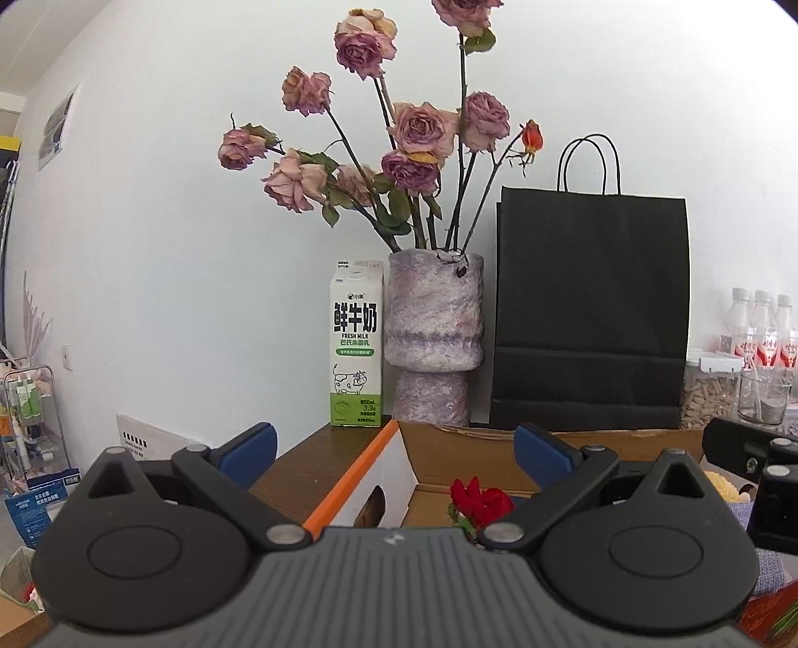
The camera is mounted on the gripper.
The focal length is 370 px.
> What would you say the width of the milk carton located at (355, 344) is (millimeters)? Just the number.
71
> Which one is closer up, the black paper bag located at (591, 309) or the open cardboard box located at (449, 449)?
open cardboard box
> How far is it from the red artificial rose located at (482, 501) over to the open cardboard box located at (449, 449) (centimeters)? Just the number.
13.2
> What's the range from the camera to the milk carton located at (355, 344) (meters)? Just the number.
0.499
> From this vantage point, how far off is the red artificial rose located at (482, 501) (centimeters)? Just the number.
19.1
